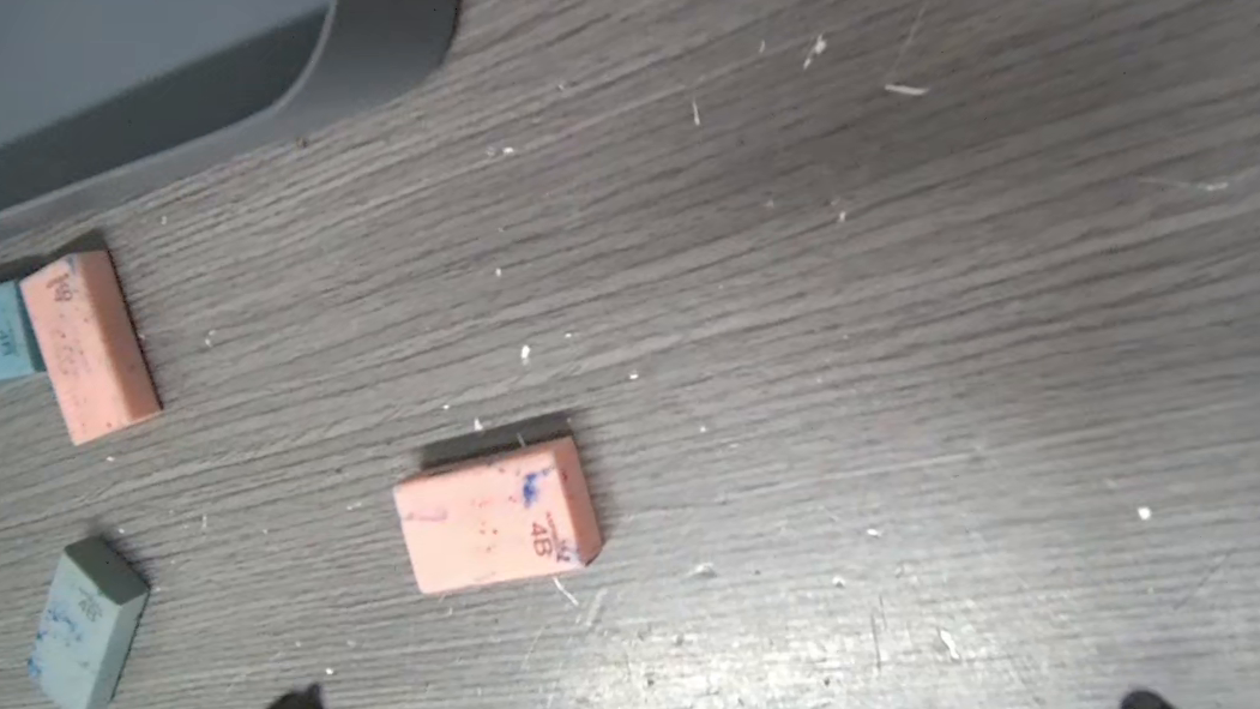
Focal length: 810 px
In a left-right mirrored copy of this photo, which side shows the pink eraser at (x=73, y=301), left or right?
right

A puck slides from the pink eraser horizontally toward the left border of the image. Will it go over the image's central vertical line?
no

